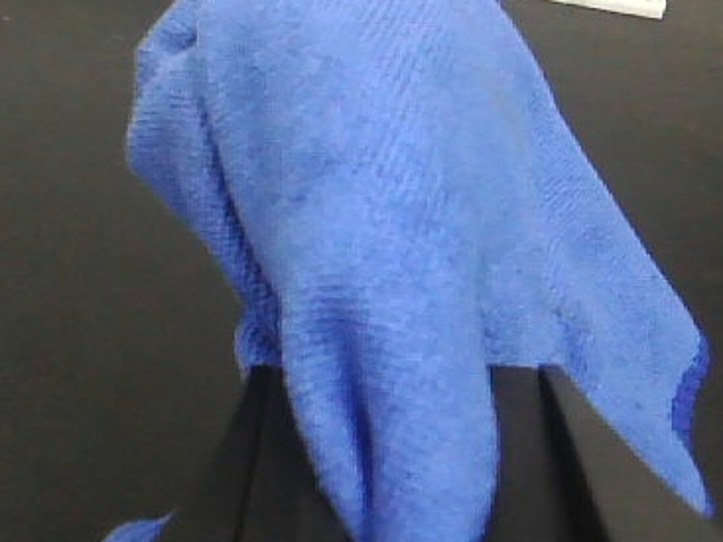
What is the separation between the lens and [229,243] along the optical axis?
0.132 meters

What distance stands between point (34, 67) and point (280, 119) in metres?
0.491

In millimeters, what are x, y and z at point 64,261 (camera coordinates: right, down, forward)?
(-132, -5, 444)

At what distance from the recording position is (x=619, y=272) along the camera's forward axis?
0.161m

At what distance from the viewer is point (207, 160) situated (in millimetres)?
131

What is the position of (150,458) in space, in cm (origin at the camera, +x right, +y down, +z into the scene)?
(-7.7, 6.8, 37.2)

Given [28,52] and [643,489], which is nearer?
[643,489]

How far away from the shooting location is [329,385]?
0.328 ft

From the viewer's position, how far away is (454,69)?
0.378ft

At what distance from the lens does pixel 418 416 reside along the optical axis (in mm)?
96

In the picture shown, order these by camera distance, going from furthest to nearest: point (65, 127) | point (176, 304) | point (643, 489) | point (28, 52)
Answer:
1. point (28, 52)
2. point (65, 127)
3. point (176, 304)
4. point (643, 489)

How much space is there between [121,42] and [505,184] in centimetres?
51.0

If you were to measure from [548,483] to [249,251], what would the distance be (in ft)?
0.173

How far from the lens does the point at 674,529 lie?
0.085 metres

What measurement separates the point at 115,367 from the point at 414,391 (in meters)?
0.322

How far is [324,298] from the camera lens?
0.104m

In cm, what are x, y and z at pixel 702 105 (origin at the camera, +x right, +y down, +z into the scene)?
(22.0, -10.7, 61.8)

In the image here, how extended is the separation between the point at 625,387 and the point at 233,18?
0.085 metres

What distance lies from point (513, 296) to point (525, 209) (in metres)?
0.014

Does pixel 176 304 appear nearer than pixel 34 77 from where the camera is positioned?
Yes

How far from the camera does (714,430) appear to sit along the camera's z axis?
0.412 metres

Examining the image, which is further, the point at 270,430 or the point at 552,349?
the point at 552,349

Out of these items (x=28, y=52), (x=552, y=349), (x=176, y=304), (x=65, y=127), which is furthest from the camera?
(x=28, y=52)
